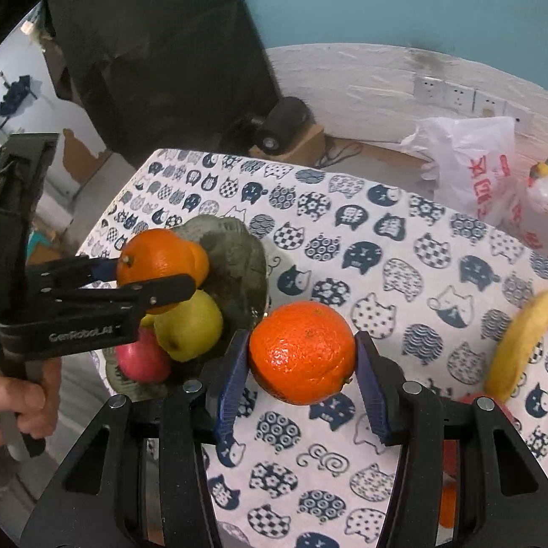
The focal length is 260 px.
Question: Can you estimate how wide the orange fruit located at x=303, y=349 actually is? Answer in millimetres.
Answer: Just about 45 mm.

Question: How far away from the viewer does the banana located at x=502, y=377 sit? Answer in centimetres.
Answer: It's about 16.1 cm away.

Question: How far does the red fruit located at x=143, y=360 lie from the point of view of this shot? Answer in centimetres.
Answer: Roughly 21.9 cm.

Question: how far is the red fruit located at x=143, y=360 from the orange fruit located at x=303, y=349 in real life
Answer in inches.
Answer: approx 8.2 in

